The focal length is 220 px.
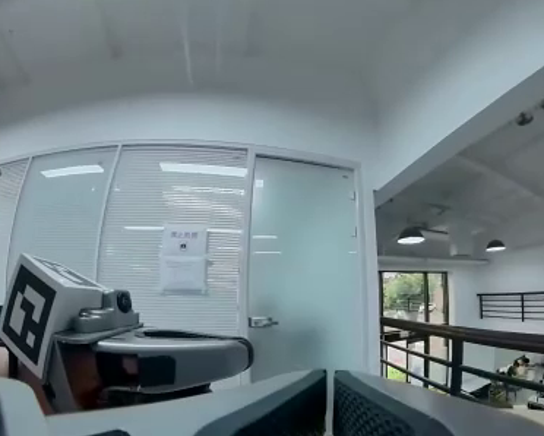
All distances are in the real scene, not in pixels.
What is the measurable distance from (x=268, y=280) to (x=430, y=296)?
5986 millimetres

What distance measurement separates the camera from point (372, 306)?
152.7 centimetres

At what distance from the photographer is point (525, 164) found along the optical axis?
243.3cm

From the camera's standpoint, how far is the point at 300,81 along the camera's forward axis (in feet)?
7.147

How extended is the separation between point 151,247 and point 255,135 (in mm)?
1196

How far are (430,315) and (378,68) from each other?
248.14 inches

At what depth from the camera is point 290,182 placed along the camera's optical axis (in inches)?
74.06

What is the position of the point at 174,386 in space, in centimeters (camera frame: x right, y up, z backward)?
(-7.1, -10.3, -11.9)

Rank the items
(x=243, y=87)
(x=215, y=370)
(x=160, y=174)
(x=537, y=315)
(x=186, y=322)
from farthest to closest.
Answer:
1. (x=537, y=315)
2. (x=243, y=87)
3. (x=160, y=174)
4. (x=186, y=322)
5. (x=215, y=370)

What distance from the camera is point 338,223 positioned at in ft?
5.928

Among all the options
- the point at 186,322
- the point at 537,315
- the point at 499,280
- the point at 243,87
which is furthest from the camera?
the point at 499,280

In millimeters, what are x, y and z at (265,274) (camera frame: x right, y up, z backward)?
(-59, -415, -1641)

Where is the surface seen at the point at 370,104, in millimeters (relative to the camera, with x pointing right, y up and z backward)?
(984, 1277, -2187)

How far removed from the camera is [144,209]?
168.0 cm

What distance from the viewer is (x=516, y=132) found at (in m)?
2.042

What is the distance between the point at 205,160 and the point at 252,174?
1.281ft

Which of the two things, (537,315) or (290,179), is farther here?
(537,315)

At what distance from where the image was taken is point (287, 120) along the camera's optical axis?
201.5 cm

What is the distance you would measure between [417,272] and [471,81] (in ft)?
19.069

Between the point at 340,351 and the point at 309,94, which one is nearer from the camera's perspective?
the point at 340,351

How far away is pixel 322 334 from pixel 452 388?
1017 millimetres

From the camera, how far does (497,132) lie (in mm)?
2221

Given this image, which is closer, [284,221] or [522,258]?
[284,221]
